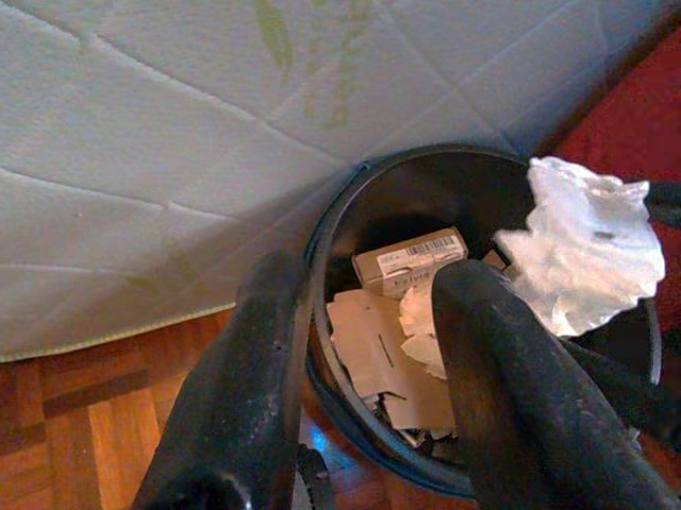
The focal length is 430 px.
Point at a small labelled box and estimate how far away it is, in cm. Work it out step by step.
Location: (388, 270)
Edge pixels: (360, 281), (466, 249)
Apparent size = √((466 - 360)² + (281 - 249)²) = 111 px
True size ≈ 12.6 cm
Distance = focal length · true size / apparent size = 430 · 12.6 / 111 = 48.8 cm
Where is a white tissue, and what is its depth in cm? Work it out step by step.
Location: (587, 257)
Edge pixels: (562, 160), (595, 326)
Apparent size = √((595 - 562)² + (326 - 160)²) = 169 px
True size ≈ 9.9 cm
Distance = focal length · true size / apparent size = 430 · 9.9 / 169 = 25.2 cm
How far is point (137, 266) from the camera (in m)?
0.395
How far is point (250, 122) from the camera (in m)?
0.275
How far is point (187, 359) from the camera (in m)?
0.556
